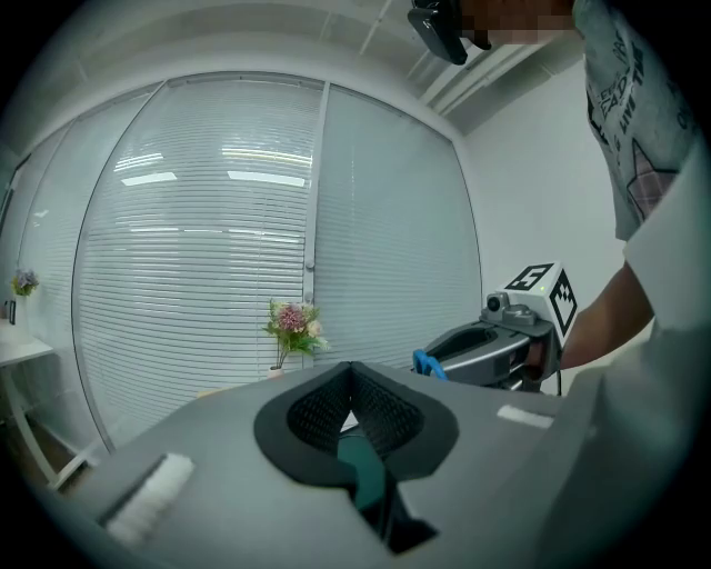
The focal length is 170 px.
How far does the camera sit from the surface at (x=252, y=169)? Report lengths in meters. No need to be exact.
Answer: around 0.51 meters
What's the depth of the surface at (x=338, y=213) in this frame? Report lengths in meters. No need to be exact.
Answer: around 0.63 meters
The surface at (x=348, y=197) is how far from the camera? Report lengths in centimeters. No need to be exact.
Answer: around 66 centimeters
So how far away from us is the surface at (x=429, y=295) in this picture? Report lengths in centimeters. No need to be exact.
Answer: around 78 centimeters
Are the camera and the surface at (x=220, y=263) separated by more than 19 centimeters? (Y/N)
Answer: Y
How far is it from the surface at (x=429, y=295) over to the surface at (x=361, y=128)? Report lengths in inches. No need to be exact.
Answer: around 38 inches
